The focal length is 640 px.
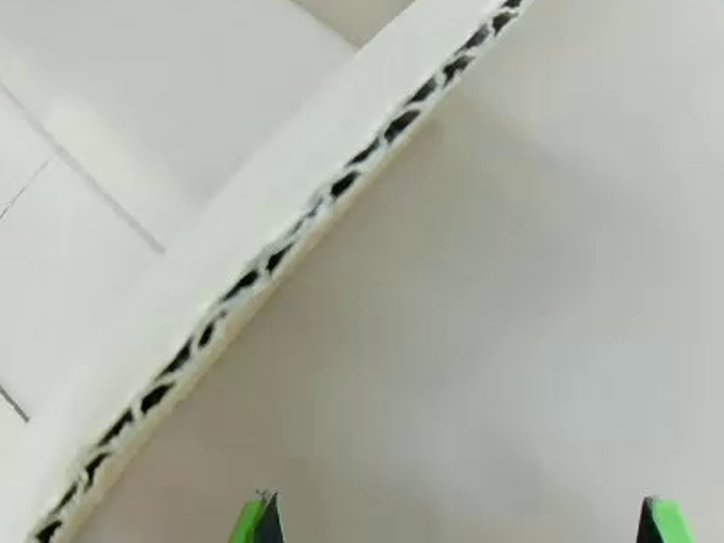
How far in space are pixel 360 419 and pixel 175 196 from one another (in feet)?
0.40

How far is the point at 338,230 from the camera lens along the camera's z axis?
10.57 inches

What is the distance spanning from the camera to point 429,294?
0.26 meters

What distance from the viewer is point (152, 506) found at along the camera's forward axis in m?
0.24

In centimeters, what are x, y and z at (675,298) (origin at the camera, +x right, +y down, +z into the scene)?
(13.8, 1.0, 26.2)

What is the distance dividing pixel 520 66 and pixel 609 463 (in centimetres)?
18.4

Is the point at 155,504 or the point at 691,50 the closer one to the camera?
the point at 155,504

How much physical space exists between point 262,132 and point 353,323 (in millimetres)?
93

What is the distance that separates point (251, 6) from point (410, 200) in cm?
12.7

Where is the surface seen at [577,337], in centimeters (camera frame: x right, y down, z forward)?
(8.9, 2.7, 25.7)

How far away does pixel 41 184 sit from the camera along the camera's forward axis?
10.76 inches

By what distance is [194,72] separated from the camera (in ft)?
0.94

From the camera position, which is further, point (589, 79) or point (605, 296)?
point (589, 79)

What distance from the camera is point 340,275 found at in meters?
0.26

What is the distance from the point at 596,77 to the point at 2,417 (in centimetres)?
31.4

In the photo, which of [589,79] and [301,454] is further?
[589,79]

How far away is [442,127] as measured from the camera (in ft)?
0.92

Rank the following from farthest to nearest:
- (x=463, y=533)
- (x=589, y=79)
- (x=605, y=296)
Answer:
(x=589, y=79)
(x=605, y=296)
(x=463, y=533)

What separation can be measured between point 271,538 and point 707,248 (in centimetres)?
23.8

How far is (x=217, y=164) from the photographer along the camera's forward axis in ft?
0.90

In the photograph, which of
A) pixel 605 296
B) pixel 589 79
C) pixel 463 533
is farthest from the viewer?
pixel 589 79

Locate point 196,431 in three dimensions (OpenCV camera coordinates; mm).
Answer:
(-67, 63, 248)

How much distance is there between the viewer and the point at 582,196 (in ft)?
0.90
